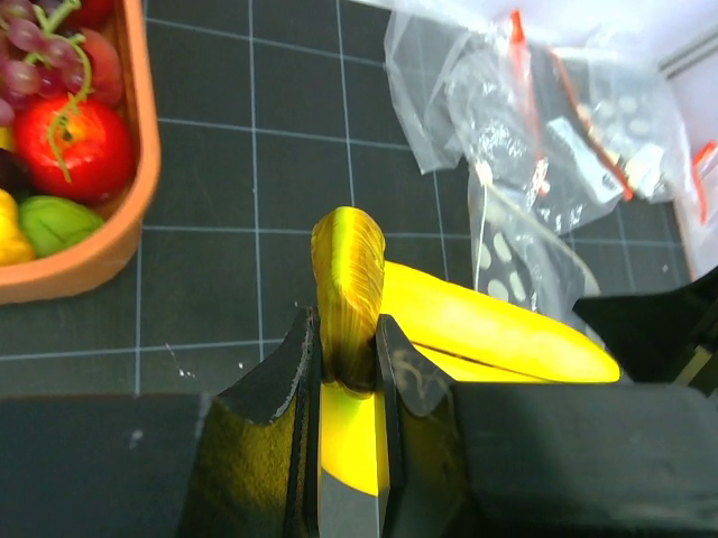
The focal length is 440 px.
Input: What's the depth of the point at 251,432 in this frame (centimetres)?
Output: 4.3
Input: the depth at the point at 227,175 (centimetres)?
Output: 43.0
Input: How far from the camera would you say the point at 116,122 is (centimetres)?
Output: 31.7
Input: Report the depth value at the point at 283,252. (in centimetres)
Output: 43.6
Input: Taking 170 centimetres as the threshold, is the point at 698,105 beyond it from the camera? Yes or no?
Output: no
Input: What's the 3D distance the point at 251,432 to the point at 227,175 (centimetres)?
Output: 42.0
